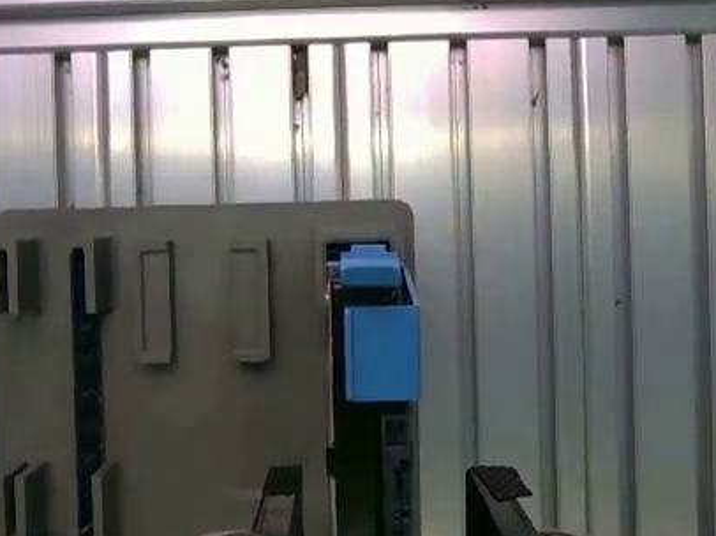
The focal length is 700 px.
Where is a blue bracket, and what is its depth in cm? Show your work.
Position in the image: (381, 334)
Opposite edges: (375, 246), (385, 401)
Size in the image = √((385 − 375)² + (401 − 246)²) = 155 px
Real size ≈ 4.3 cm
Distance from the camera = focal length × real size / size in the image = 700 × 4.3 / 155 = 19.4 cm
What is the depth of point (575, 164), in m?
0.355
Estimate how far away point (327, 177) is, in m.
0.352
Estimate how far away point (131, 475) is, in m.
0.343
